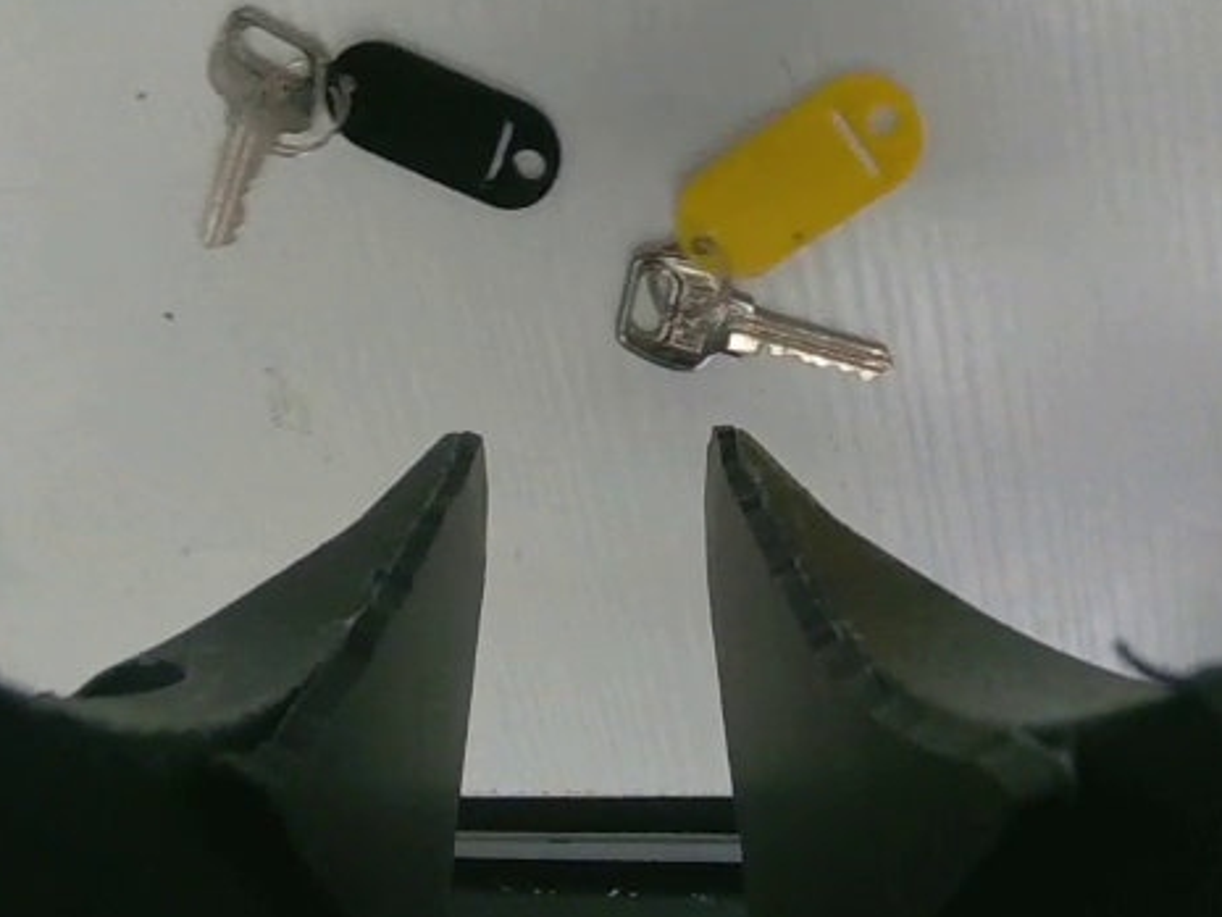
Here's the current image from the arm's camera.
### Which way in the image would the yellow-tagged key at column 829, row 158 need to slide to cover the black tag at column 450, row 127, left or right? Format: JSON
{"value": "left"}

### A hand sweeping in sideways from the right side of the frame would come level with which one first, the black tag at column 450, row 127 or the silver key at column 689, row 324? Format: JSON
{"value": "the silver key"}

